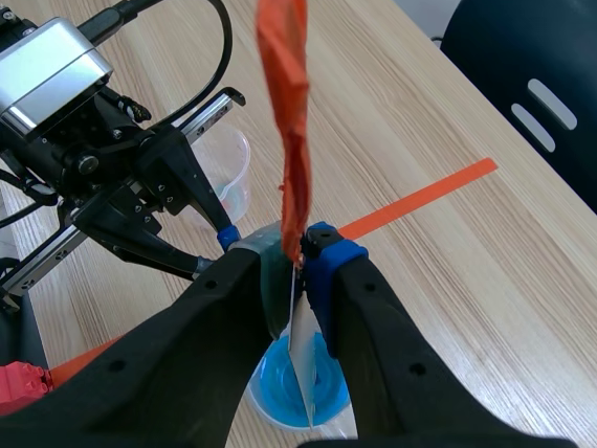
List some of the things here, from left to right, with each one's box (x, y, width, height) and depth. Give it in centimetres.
1. red plastic object: [0, 361, 53, 54], 35.0 cm
2. orange tape strip: [51, 158, 446, 229], 47.3 cm
3. clear plastic cup: [192, 122, 58, 101], 49.5 cm

